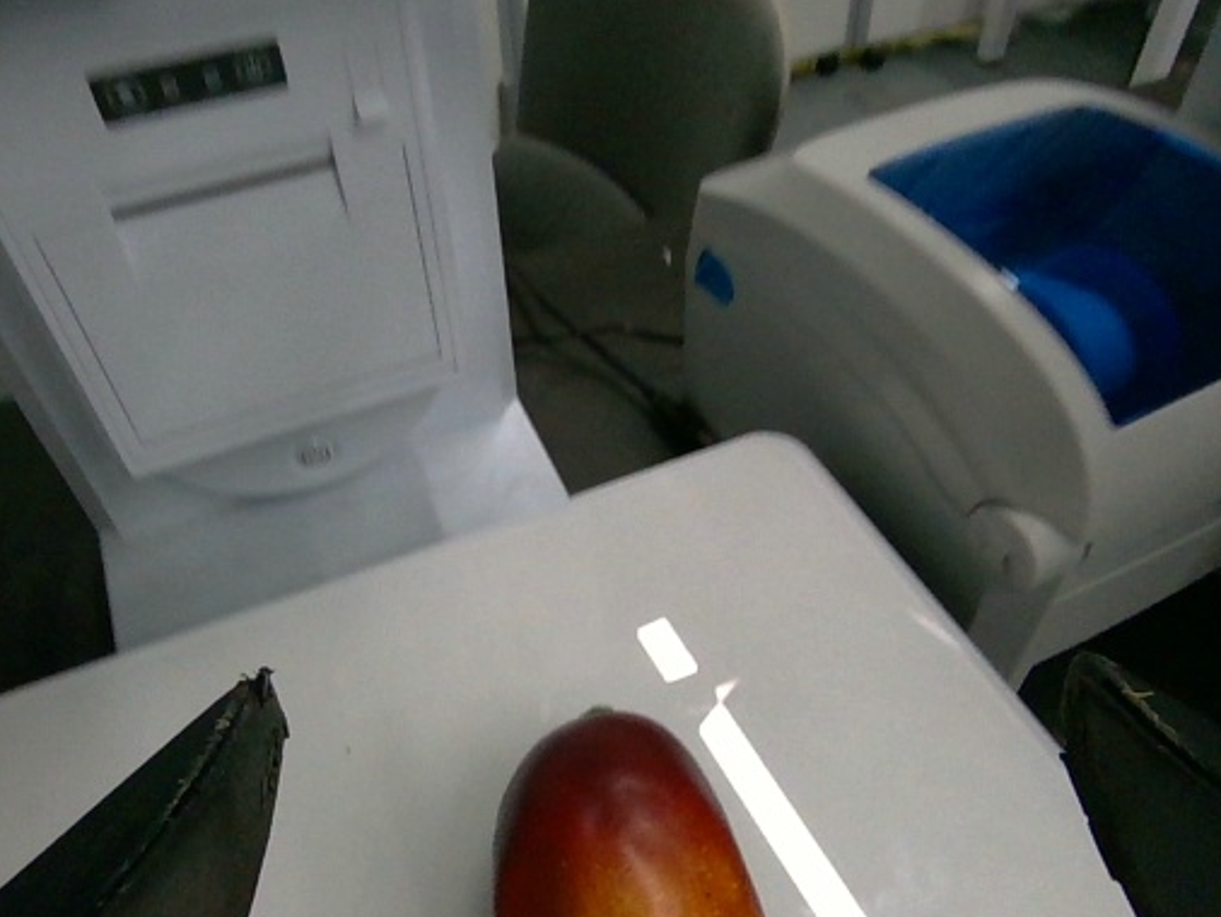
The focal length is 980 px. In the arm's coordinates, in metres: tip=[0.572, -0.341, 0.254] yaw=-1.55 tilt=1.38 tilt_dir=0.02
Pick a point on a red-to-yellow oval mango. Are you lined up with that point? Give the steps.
Red-to-yellow oval mango: at (635, 886)
Going straight down, the gripper lands: below the picture
Offset right in the picture ≈ 0.000 m
Offset up in the picture ≈ 0.035 m
Picture right, in the arm's axes = (cos(yaw), sin(yaw)) = (cos(-1.55), sin(-1.55)) = (0.021, -1.000)
Picture up, in the arm's axes = (-sin(yaw), cos(yaw)) = (1.000, 0.021)
Move = offset right × picture right + offset up × picture up = 0.000 × (0.021, -1.000) + 0.035 × (1.000, 0.021) = (0.035, 0.001) m
New position = tip + move = (0.572, -0.341) + (0.035, 0.001) = (0.607, -0.340) m
Distance to move = √(0.035² + 0.001²) = 0.035 m
Lined up (within 0.02 m)? 0.035 ≥ 0.02, so no
